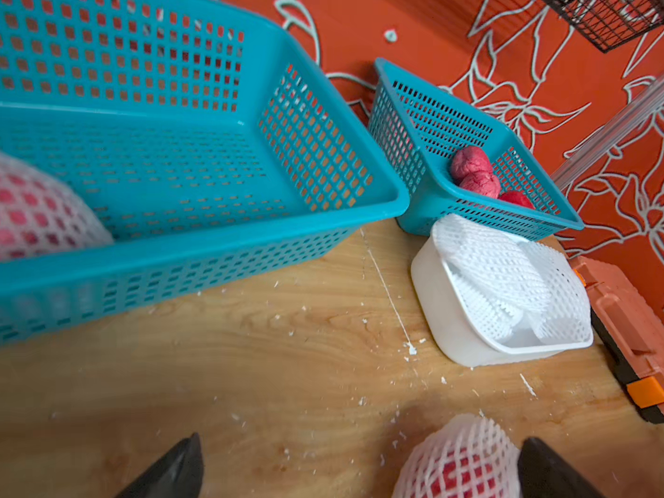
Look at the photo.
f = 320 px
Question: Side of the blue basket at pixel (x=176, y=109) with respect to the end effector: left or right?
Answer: left

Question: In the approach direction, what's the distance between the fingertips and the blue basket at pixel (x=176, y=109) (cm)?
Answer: 30.4

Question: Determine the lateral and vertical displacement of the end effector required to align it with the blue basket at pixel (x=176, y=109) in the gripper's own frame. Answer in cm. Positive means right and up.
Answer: -19.3, 8.2

